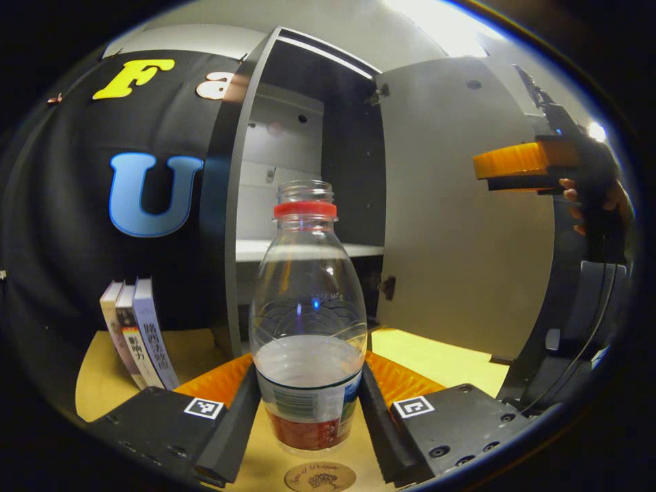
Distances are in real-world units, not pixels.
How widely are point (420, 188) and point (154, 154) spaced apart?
770mm

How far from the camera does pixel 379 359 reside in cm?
11.9

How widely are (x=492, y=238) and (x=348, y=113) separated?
58.9 centimetres

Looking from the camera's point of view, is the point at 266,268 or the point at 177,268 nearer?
the point at 266,268

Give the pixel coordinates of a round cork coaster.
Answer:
(319, 477)

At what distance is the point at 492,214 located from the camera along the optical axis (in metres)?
0.310

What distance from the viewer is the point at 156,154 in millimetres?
475

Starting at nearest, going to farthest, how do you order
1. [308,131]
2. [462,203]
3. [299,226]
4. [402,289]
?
[299,226] < [462,203] < [402,289] < [308,131]

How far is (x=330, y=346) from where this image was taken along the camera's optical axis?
0.086 m

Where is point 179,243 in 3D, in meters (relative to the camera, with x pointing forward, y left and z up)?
(0.566, 0.459, 0.009)

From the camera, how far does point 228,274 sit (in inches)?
9.86

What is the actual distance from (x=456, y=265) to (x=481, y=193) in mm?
164

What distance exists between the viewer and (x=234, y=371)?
0.100 meters

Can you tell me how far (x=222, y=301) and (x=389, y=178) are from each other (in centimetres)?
45.7

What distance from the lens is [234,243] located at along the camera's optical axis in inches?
9.89

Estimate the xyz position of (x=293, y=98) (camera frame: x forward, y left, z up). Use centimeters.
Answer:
(60.7, 10.8, 60.4)

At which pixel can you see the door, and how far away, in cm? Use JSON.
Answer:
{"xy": [459, 218], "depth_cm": 36.3}

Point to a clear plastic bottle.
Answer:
(309, 321)

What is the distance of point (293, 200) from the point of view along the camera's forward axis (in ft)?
0.318

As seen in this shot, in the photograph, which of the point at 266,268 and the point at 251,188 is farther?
the point at 251,188
